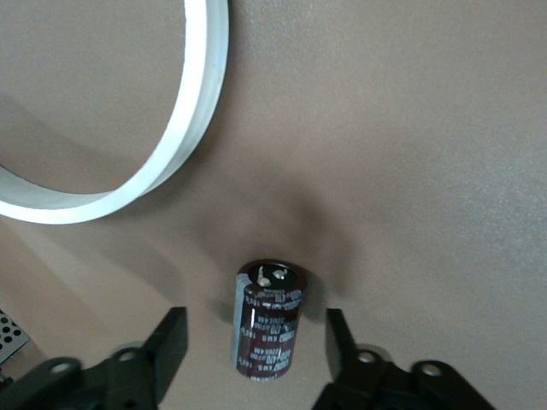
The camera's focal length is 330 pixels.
How long is the dark-brown electrolytic capacitor physically? [cm] Round it. Number only.
Answer: 5
Does the dark-brown electrolytic capacitor stretch wider than 7 cm?
Answer: no
How far is the dark-brown electrolytic capacitor from me, looking through this camera? [cm] Round it. Number only.
Answer: 13
